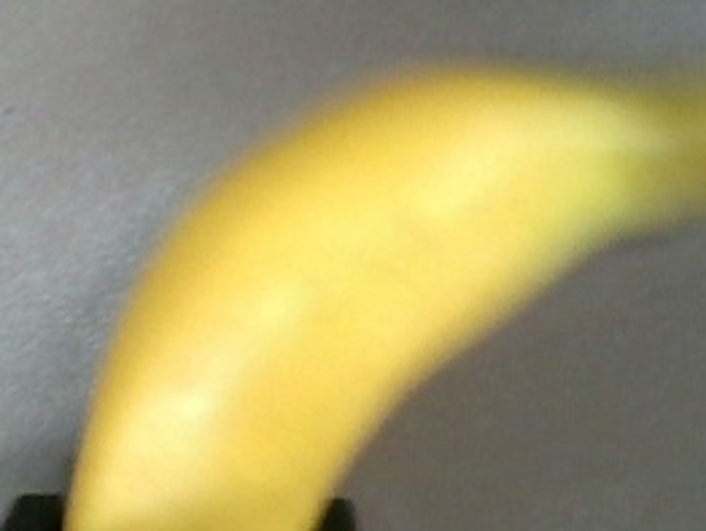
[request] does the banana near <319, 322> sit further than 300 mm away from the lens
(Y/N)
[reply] N
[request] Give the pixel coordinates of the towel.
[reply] can't see any towel
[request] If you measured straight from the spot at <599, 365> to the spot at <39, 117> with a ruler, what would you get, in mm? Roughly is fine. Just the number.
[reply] 96
